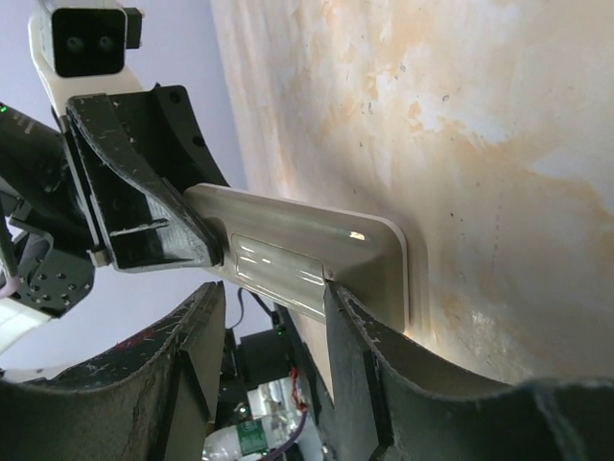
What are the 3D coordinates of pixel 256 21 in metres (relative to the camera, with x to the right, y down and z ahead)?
(-0.038, -0.155, 0.306)

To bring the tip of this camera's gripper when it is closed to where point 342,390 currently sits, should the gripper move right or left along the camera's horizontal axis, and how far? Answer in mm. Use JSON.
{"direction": "right", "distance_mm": 21}

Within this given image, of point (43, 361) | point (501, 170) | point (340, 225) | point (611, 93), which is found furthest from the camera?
point (43, 361)

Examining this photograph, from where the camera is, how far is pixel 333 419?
0.399m

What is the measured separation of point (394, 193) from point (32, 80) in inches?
27.00

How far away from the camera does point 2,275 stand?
0.328 metres

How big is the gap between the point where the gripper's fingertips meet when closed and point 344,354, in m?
0.053

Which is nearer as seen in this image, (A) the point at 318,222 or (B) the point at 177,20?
(A) the point at 318,222

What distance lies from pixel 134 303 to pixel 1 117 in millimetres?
567

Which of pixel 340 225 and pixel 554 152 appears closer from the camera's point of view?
pixel 554 152

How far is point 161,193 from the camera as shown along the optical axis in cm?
20.4

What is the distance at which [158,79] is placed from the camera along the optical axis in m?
0.656

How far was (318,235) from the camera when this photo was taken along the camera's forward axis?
0.153 meters

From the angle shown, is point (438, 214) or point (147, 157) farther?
point (147, 157)

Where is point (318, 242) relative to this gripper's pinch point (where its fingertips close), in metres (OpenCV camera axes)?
(0.016, -0.017, 0.005)

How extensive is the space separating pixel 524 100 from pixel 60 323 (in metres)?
0.855

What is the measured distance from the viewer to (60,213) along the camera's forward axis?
0.307m

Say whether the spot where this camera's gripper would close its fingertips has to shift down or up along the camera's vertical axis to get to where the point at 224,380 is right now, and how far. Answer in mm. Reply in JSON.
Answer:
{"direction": "down", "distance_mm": 151}

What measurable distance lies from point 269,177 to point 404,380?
37.7 cm

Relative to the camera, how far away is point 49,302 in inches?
13.05

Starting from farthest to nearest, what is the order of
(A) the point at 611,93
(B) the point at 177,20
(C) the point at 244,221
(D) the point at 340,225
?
(B) the point at 177,20
(C) the point at 244,221
(D) the point at 340,225
(A) the point at 611,93

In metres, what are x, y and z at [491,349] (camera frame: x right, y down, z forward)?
(0.048, 0.031, 0.109)

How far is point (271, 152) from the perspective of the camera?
38.4 cm

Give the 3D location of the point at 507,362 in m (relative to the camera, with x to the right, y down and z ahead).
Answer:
(0.049, 0.032, 0.103)

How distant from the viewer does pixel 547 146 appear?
0.252ft

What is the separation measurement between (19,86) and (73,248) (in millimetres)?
458

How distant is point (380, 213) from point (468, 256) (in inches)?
2.19
